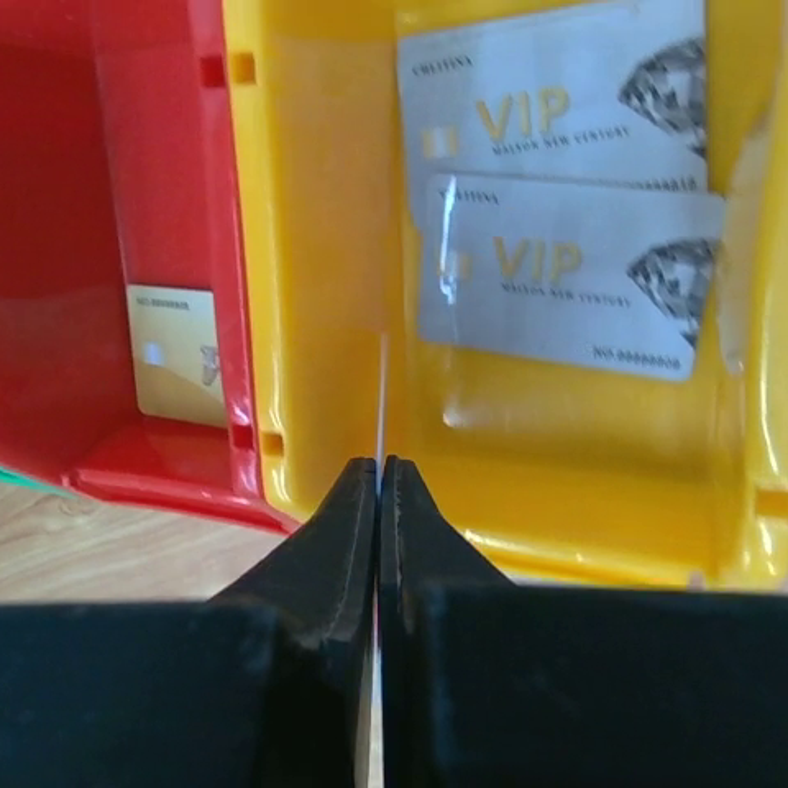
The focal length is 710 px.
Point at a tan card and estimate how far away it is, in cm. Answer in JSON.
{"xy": [168, 312], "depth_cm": 27.6}
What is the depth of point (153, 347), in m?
0.283
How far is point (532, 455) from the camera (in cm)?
23.4
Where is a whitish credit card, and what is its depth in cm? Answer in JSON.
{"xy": [555, 94], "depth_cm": 19.9}
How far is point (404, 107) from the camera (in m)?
0.217
